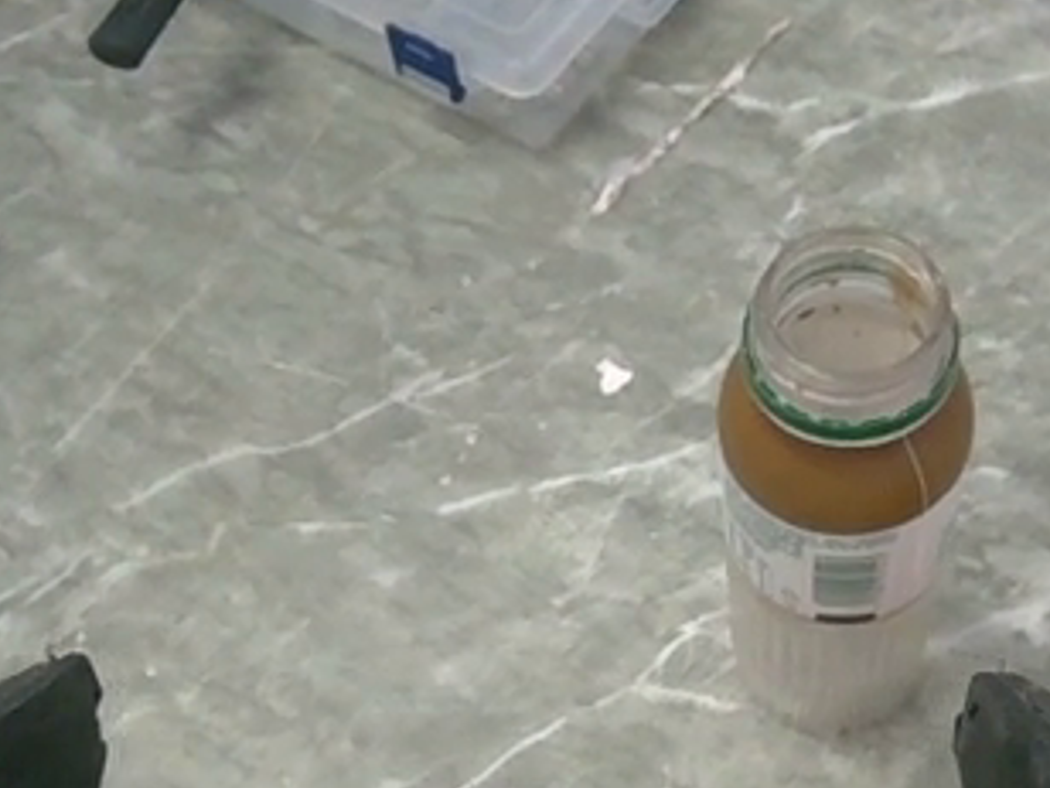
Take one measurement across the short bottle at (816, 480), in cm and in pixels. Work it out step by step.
Actual span ~ 4.7 cm
Edges: (724, 480), (959, 480)
Apparent span = 959 - 724 = 235 px
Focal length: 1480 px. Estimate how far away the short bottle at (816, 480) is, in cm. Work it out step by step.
Distance from the camera = focal length * actual span / apparent span = 1480 * 4.7 / 235 = 29.6 cm
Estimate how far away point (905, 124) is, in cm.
49.9
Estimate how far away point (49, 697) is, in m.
0.14
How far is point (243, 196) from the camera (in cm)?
52.0
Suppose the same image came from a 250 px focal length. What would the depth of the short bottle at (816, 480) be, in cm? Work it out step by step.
Distance from the camera = focal length * actual span / apparent span = 250 * 4.7 / 235 = 5.0 cm
